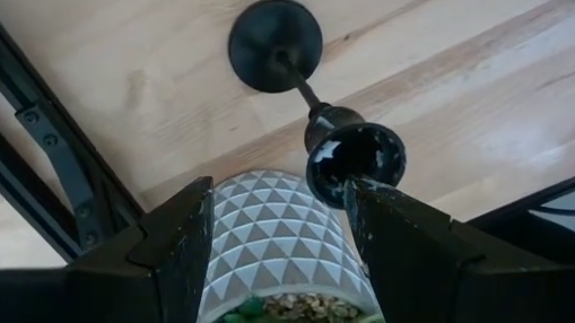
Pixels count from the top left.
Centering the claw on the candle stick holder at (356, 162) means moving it 2.8 cm to the right and 0.1 cm up.
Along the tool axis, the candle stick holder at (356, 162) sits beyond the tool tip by 1.5 cm.
